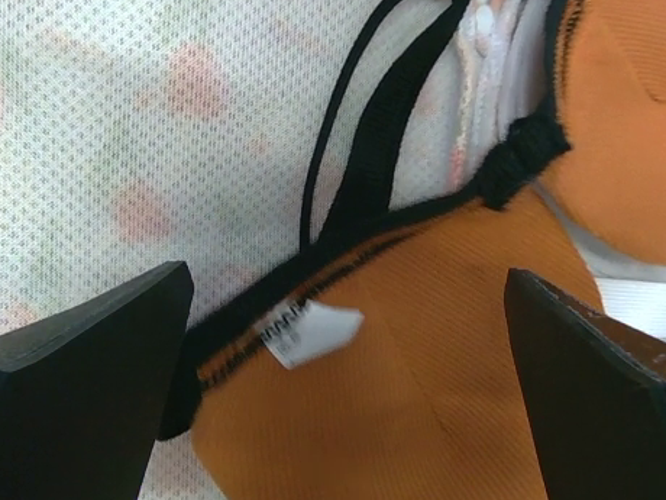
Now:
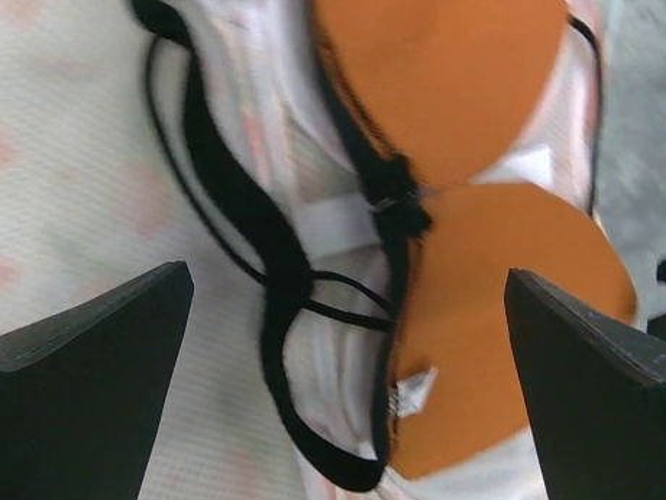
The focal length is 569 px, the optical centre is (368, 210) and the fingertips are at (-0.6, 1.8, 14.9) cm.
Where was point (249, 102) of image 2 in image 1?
[465, 135]
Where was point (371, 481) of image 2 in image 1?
out of view
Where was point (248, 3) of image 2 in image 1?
[500, 33]
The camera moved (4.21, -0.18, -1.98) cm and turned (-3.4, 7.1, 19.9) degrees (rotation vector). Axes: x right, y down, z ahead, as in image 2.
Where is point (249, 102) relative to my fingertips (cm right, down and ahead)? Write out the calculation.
In image 1: (465, 135)
Lens distortion: small
With the camera's turn undone = (465, 135) rotated by (3.4, -7.1, -19.9) degrees = (359, 85)
Disparity in x = 359 - 249 = 110 px
Pixels from centre = 359 - 368 = -9 px
Depth = (focal length × move right - pixels from centre × move ahead) / disparity = (569 × 4.21 - (-9) × (-1.98)) / 110 = (2395.49 - 17.82) / 110 = 2377.67 / 110 = 21.6 cm
Right of the camera = (x - centre x) × depth / focal length = (249 - 368) × 21.6 / 569 = -4.5 cm
Down from the camera = (y - centre y) × depth / focal length = (102 - 210) × 21.6 / 569 = -4.1 cm
From the fingertips = (right, down, depth) - fingertips = (-4.5, -4.1, 21.6) - (-0.6, 1.8, 14.9) = (-3.9, -5.9, 6.7) cm
Would closing now pinch that exact spot? no
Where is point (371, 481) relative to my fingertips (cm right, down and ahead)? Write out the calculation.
In image 1: out of view, so can't triangulate
Estimated depth ≈ 21.3 cm
Right of the camera = (x - centre x) × depth / focal length = (371 - 368) × 21.3 / 569 = 0.1 cm
Down from the camera = (y - centre y) × depth / focal length = (481 - 210) × 21.3 / 569 = 10.1 cm
From the fingertips = (right, down, depth) - fingertips = (0.1, 10.1, 21.3) - (-0.6, 1.8, 14.9) = (0.7, 8.3, 6.4) cm
Would closing now pinch that exact spot? no
